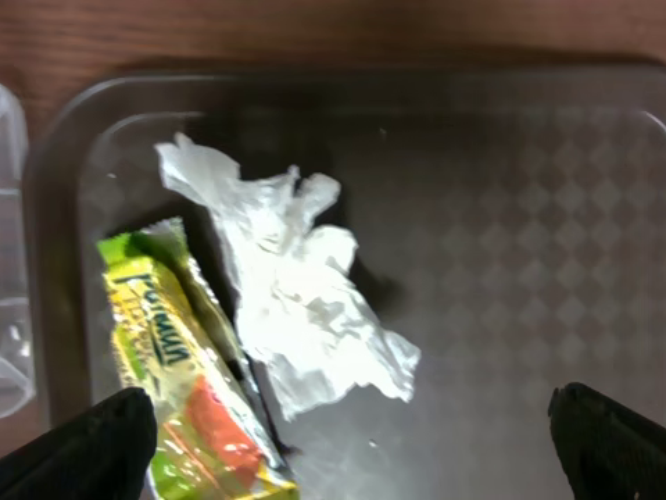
How far must the arm move sideways so the gripper is aligned with the snack wrapper near column 215, row 459?
A. 56 mm to the right
B. 56 mm to the left
B.
Which direction, left or right, aligns the end effector with the white tissue near column 311, row 332?
A. left
B. right
A.
tcp to the snack wrapper near column 215, row 459 along the approach axis, how far
A. 61 mm
B. 90 mm
C. 41 mm
A.
Need depth of the white tissue near column 311, row 332 from the camera.
A. 95 mm
B. 176 mm
B.
